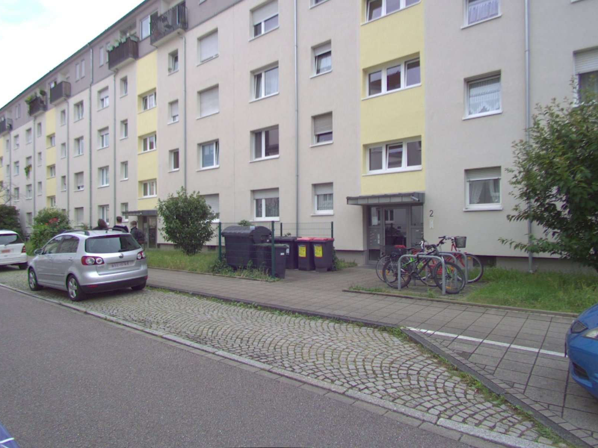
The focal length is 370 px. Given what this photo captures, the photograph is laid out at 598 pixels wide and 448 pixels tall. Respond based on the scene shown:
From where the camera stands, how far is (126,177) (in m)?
24.9

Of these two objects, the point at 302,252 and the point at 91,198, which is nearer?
the point at 302,252

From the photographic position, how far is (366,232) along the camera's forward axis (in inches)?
551

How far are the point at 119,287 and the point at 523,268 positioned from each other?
35.5 ft

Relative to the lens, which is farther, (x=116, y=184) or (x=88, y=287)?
(x=116, y=184)

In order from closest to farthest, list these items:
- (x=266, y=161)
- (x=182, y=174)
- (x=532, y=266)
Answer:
(x=532, y=266) → (x=266, y=161) → (x=182, y=174)

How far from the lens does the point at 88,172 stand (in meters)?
27.5

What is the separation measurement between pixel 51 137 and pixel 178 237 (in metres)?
26.1

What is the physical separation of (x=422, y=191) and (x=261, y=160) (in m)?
7.31

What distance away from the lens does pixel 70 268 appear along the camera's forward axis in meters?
8.12

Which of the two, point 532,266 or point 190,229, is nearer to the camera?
point 532,266

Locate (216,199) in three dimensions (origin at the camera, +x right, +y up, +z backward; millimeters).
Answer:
(-4224, 1244, -18885)

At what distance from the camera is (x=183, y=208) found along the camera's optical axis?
1473cm

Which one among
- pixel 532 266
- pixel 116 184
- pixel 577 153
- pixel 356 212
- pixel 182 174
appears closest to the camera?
pixel 577 153

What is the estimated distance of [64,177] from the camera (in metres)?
30.1

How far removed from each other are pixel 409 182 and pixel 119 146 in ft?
65.9

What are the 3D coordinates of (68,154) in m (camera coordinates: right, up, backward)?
(-19.08, 5.60, -29.60)

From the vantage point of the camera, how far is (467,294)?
314 inches

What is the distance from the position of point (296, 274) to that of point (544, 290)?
624 centimetres

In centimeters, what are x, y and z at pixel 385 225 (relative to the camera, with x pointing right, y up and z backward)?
(310, -5, -1365)

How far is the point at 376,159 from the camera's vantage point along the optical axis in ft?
48.6

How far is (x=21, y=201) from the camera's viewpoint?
120 ft

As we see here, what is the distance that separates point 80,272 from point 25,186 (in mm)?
36661
